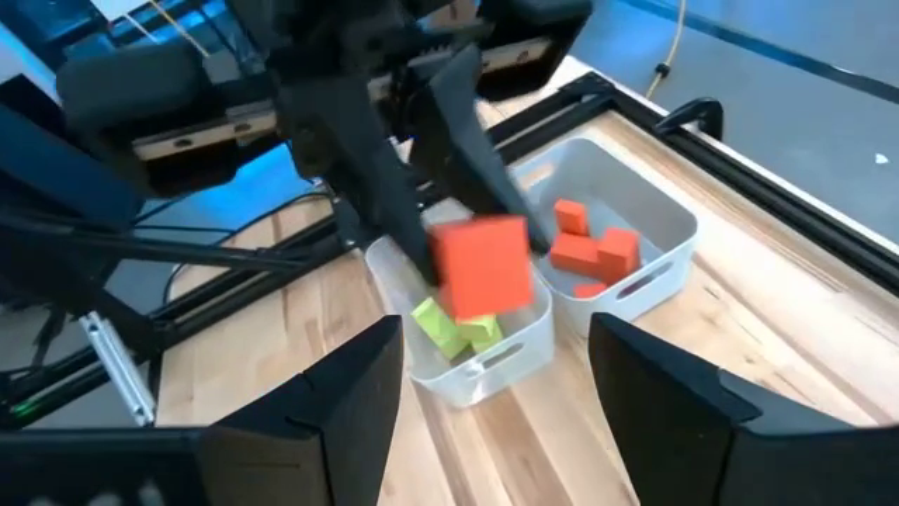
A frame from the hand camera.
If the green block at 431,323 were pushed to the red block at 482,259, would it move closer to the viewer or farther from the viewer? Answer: Closer
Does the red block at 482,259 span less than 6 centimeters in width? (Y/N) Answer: Y
